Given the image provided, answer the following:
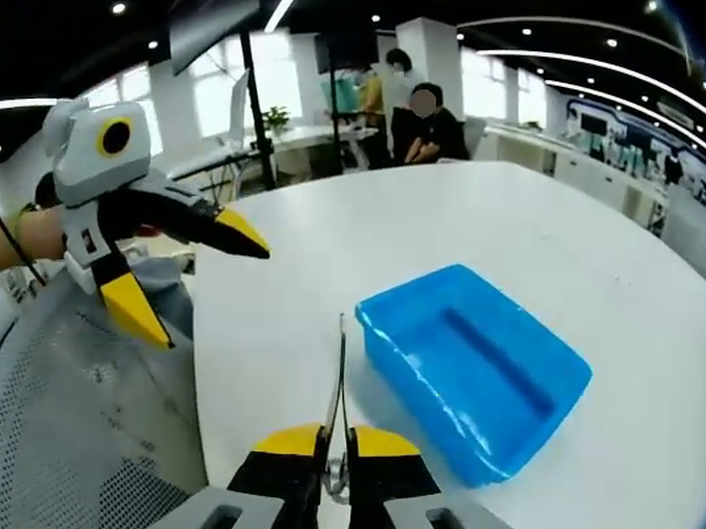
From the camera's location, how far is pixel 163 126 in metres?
2.959

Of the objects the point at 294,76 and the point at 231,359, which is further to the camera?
the point at 294,76

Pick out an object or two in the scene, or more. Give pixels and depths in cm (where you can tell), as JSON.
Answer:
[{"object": "blue container", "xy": [476, 369], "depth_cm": 21.5}, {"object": "mesh chair", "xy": [82, 454]}]

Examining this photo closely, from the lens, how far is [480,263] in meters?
0.358

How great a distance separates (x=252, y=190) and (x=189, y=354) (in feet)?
7.106

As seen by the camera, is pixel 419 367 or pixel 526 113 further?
pixel 526 113

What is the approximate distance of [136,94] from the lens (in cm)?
252.7

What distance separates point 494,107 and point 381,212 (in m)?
5.457

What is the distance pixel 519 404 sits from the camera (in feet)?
0.584

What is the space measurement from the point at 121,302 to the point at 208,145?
13.796 ft

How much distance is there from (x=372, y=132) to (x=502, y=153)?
1.768 metres

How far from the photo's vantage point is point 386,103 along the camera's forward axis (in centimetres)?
212.3

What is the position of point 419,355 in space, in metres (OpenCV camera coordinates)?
(0.060, 0.080, 0.233)

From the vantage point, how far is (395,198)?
1.931ft

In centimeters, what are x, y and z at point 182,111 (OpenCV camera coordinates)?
(-233.9, -226.8, 298.2)

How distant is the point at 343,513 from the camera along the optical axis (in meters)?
0.124

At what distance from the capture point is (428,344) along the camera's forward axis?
244mm

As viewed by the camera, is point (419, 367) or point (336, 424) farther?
point (419, 367)
